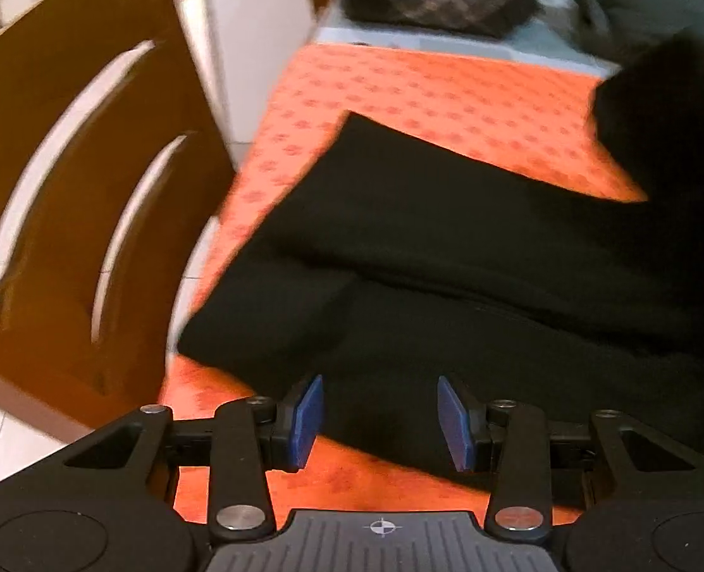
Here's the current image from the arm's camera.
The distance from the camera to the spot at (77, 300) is 30.7cm.
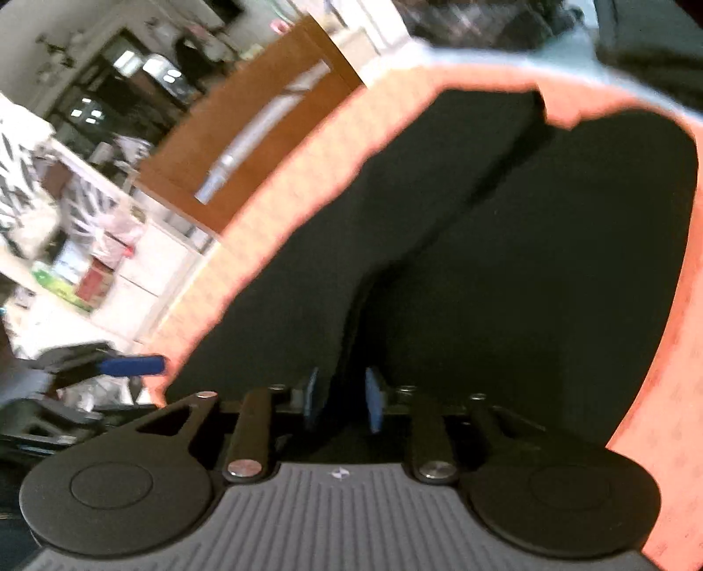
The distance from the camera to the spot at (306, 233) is 25.9cm.
